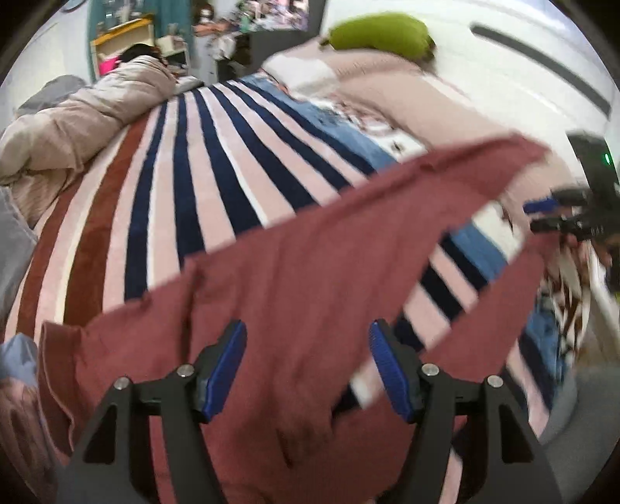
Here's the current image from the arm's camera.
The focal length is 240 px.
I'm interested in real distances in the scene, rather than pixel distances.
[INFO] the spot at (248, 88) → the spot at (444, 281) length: 35.5in
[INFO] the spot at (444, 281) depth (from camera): 8.4in
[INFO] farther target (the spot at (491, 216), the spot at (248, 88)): The spot at (248, 88)
